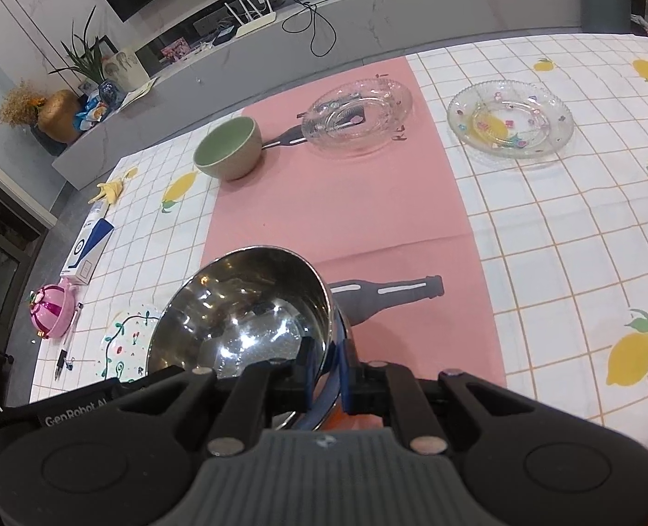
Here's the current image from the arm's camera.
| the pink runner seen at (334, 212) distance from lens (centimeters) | 35 |
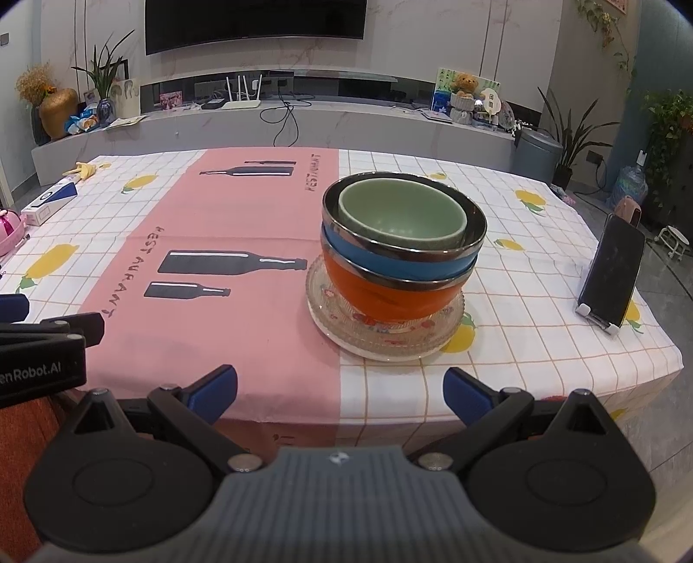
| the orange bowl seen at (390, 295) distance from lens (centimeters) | 22 |
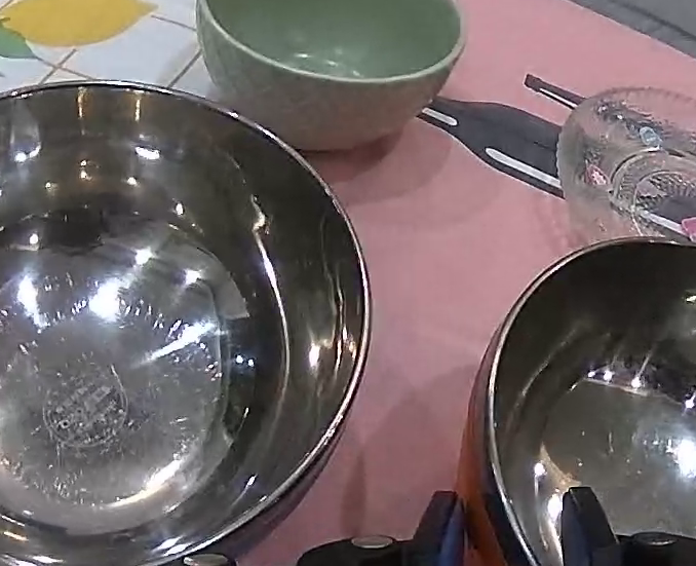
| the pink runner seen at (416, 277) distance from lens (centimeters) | 26 |
